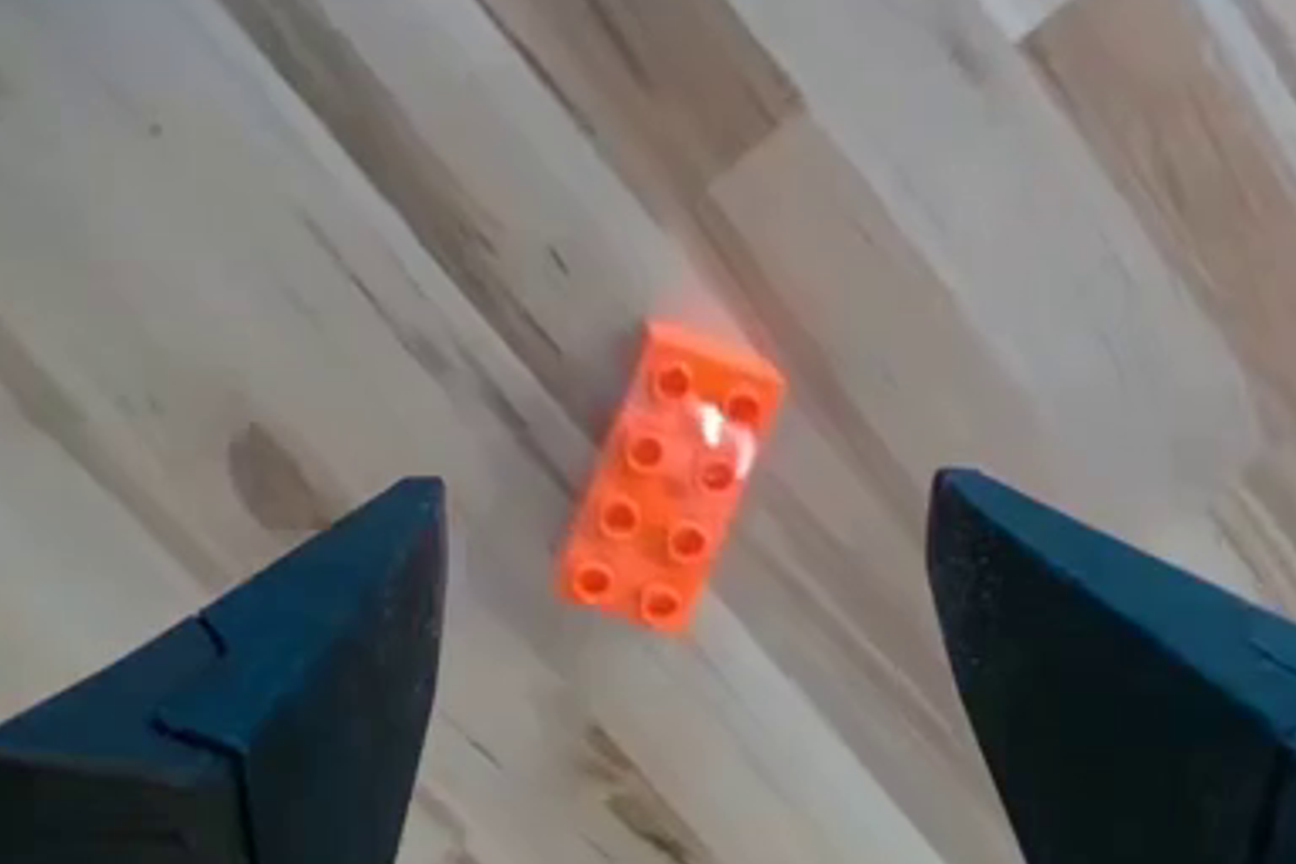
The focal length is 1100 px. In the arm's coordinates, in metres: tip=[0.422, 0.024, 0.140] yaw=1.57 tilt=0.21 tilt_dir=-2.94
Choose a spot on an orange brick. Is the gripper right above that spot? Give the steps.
Orange brick: pixel (696, 413)
Where the gripper would land: (670, 313)
Offset right in the picture ≈ 0.005 m
Offset up in the picture ≈ -0.019 m
Picture right, in the arm's axes = (cos(yaw), sin(yaw)) = (cos(1.57), sin(1.57)) = (0.001, 1.000)
Picture up, in the arm's axes = (-sin(yaw), cos(yaw)) = (-1.000, 0.001)
Move = offset right × picture right + offset up × picture up = 0.005 × (0.001, 1.000) + (-0.019) × (-1.000, 0.001) = (0.019, 0.005) m
Goal = tip + move = (0.422, 0.024) + (0.019, 0.005) = (0.441, 0.029) m
Distance to move = √(0.019² + 0.005²) = 0.01965 m
Lined up (within 0.02 m)? 0.01965 < 0.02, so yes
